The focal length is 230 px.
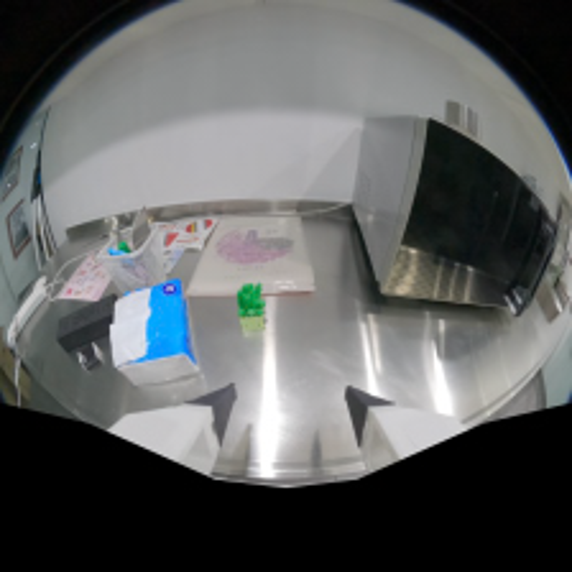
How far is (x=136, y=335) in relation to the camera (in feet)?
0.55
